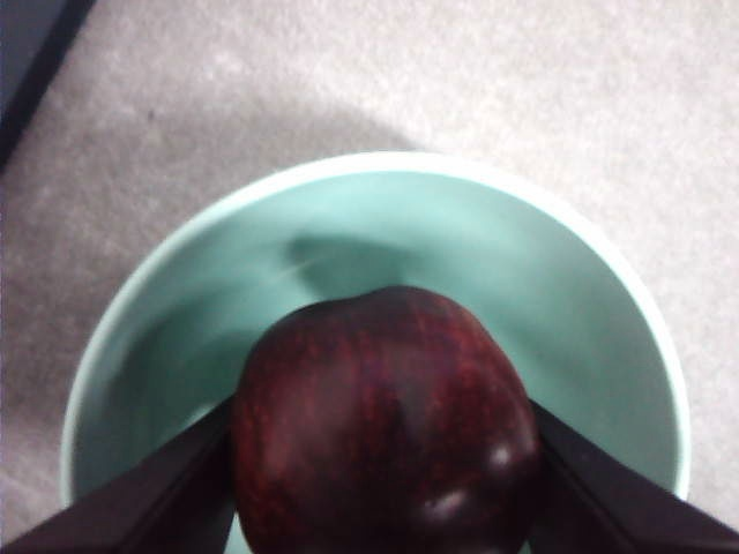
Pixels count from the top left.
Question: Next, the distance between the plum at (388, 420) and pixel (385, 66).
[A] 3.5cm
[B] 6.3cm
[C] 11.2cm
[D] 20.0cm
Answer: C

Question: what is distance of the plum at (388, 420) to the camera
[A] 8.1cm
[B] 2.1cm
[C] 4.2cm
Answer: A

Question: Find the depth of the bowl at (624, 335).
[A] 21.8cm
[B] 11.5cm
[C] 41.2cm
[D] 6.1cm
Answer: B

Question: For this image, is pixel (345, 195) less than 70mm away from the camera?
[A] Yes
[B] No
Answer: B

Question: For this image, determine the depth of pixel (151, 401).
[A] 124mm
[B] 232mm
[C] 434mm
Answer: A

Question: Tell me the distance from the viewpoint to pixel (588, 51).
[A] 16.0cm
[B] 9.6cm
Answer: A

